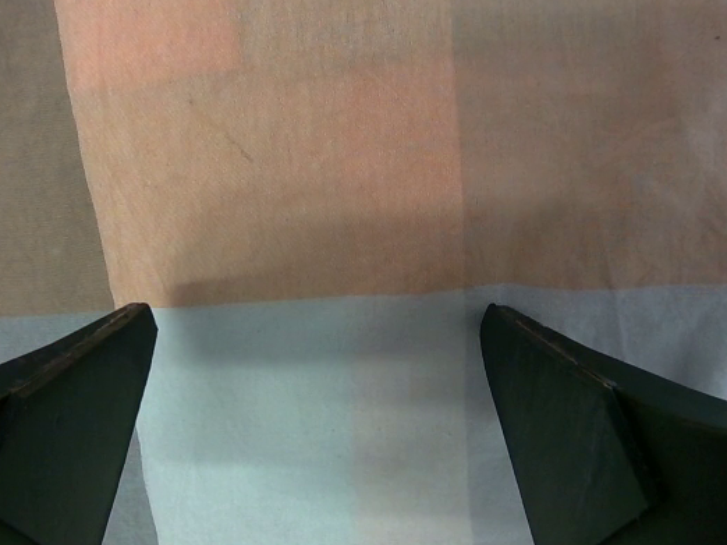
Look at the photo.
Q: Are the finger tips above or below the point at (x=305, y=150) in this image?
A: below
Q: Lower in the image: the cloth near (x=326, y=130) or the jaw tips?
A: the jaw tips
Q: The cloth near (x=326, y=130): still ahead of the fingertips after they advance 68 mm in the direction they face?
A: no
